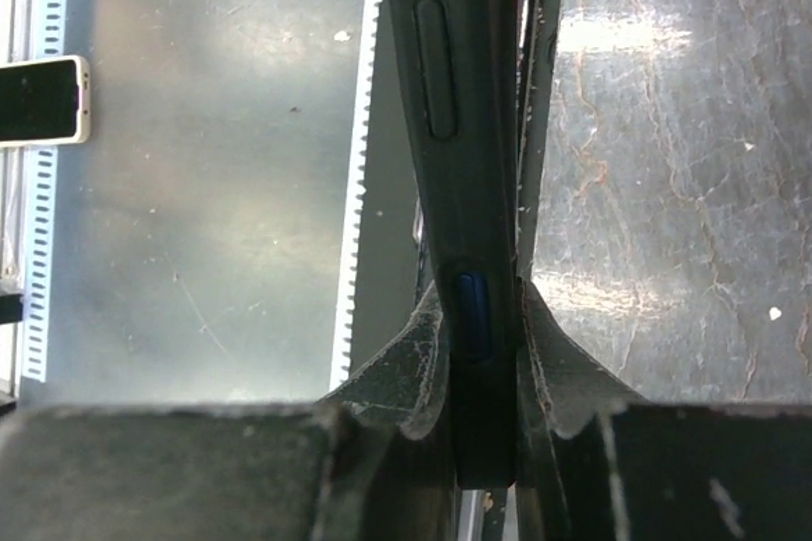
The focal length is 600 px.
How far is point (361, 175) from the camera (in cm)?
44.6
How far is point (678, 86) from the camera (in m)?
0.36
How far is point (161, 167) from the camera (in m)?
0.52
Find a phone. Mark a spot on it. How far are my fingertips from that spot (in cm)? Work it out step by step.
Where the fingertips would meet: pixel (486, 294), depth ≈ 14.9 cm
Phone: pixel (28, 93), depth ≈ 56.8 cm
Ahead = object depth - fingertip depth = 56.8 - 14.9 = 41.9 cm
Right of the fingertips ≈ -44.5 cm
Down from the fingertips ≈ -14.2 cm
Straight-line distance = sqrt(ahead^2 + right^2 + down^2) = sqrt(41.9^2 + (-44.5)^2 + (-14.2)^2) = 62.7 cm
